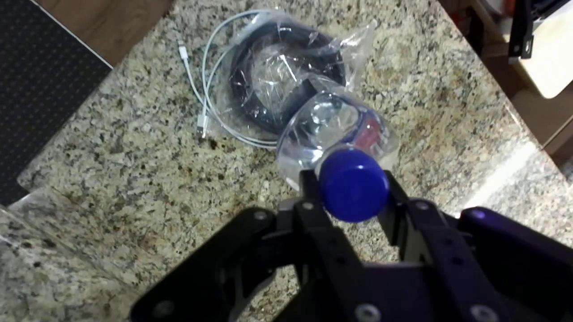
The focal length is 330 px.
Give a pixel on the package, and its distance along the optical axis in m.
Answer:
(269,67), 0.385 m

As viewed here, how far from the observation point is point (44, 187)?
1.194 feet

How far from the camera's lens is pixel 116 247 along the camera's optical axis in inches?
14.73

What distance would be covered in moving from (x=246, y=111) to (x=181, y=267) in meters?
0.313

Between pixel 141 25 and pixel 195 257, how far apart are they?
1.198 meters

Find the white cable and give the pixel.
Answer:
(205, 72)

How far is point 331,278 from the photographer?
0.266ft

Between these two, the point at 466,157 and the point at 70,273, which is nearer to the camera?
the point at 70,273

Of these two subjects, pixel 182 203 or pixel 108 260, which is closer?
pixel 108 260

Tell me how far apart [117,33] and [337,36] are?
0.970 meters

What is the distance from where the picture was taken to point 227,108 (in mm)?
389

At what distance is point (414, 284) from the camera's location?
90mm

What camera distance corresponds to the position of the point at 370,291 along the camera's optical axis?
0.076m

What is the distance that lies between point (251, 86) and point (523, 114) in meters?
0.622

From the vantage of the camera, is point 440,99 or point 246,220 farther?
point 440,99

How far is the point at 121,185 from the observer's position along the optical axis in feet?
1.273

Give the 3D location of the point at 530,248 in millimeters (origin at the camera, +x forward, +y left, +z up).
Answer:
(102, -75, -27)

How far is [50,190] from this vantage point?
0.367m

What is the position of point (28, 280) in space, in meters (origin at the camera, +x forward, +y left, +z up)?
(0.280, 0.221, -0.101)
